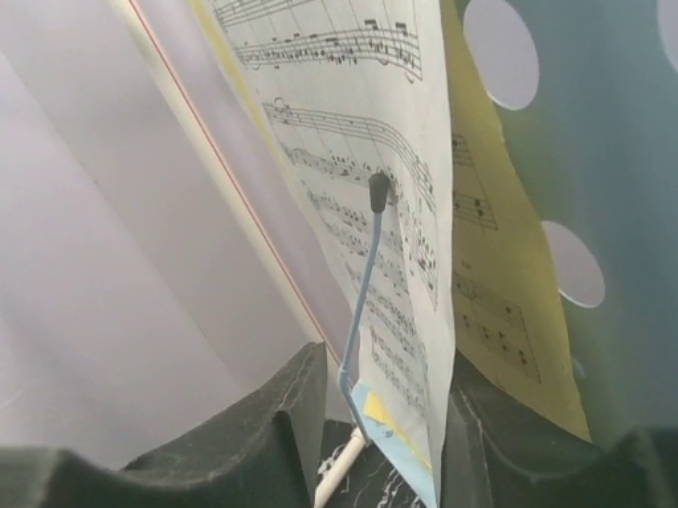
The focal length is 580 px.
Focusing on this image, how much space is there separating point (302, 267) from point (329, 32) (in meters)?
0.64

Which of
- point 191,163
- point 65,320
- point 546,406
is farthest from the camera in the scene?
point 65,320

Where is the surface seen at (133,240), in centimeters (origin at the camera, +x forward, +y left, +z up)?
(99.9, 34.5, 2.3)

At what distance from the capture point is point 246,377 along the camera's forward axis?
3.636 feet

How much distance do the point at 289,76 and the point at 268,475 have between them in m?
0.14

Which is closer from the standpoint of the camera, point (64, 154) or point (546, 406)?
point (546, 406)

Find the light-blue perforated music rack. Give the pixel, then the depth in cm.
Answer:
[642,167], 8.0 cm

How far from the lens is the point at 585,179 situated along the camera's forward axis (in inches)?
3.64

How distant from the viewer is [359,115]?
0.16 meters

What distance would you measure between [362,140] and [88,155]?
84.1 cm

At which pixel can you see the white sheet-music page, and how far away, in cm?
(351, 89), 15.9 cm

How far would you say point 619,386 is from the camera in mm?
115

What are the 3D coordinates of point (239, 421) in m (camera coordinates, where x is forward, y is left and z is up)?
(0.091, 0.016, -0.027)

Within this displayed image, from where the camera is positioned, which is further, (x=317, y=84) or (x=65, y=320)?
(x=65, y=320)

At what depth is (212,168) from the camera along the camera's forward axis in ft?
2.31

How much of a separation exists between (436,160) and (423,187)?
0.042ft

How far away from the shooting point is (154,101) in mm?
731

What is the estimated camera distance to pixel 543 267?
0.12 metres

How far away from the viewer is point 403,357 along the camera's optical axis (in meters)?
0.25
